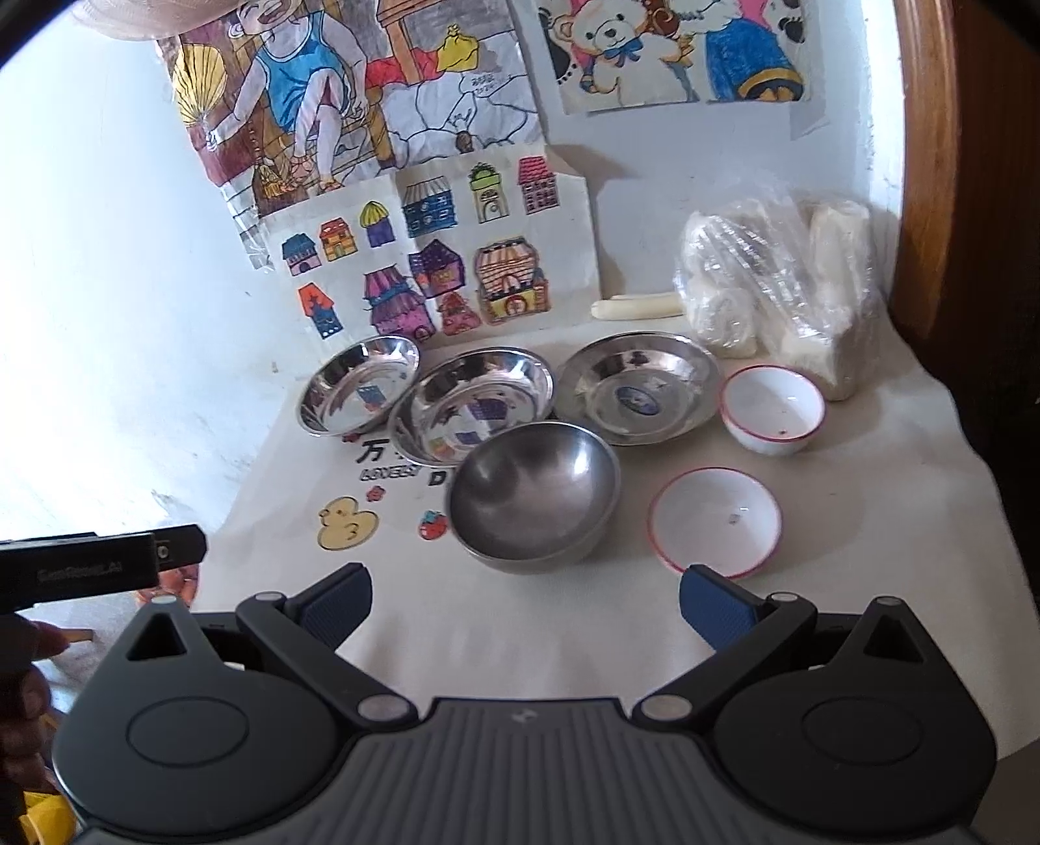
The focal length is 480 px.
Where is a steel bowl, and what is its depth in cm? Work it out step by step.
Pixel: (478, 394)
Edges: (393, 444), (545, 362)
Apparent size = sqrt((545 - 393)**2 + (444 - 362)**2) = 173 px
Actual size ~ 16.6 cm
Depth = focal length * actual size / apparent size = 480 * 16.6 / 173 = 46.1 cm
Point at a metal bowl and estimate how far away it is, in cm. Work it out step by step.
Pixel: (532, 500)
Edges: (452, 529), (619, 467)
Apparent size = sqrt((619 - 452)**2 + (529 - 467)**2) = 178 px
Actual size ~ 12.4 cm
Depth = focal length * actual size / apparent size = 480 * 12.4 / 178 = 33.4 cm
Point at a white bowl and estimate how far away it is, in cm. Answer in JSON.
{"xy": [716, 517], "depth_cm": 33.1}
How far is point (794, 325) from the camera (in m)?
0.351
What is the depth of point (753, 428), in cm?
37.6
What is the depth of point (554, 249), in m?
0.496
